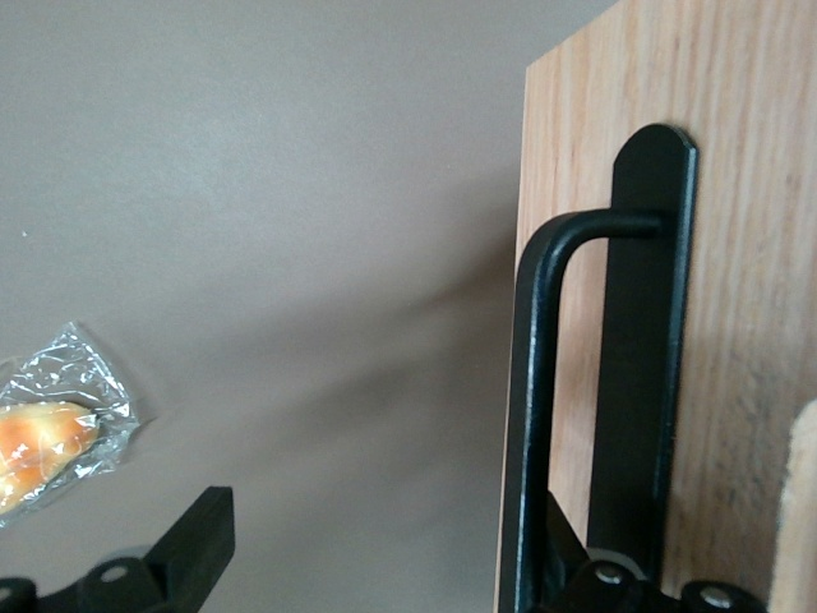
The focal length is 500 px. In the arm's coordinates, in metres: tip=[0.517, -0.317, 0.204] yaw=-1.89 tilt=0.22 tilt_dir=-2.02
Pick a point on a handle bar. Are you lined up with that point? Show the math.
Handle bar: at (530, 382)
Going straight down, the gripper lands at: (334, 334)
Error right in the image ≈ 0.032 m
Error up in the image ≈ 0.043 m (measured parallel to the ground, though from here the point appears below the landing spot)
Image right, in the arm's axes = (cos(yaw), sin(yaw)) = (cos(-1.89), sin(-1.89)) = (-0.314, -0.949)
Image up, in the arm's axes = (-sin(yaw), cos(yaw)) = (0.949, -0.314)
Move = error right * image right + error up * image up = 0.032 * (-0.314, -0.949) + 0.043 * (0.949, -0.314) = (0.031, -0.044) m
New position = tip + move = (0.517, -0.317) + (0.031, -0.044) = (0.548, -0.361) m
Distance to move = sqrt(0.031^2 + (-0.044)^2) = 0.054 m
Lined up (within 0.02 m)? 0.054 >= 0.02, so no
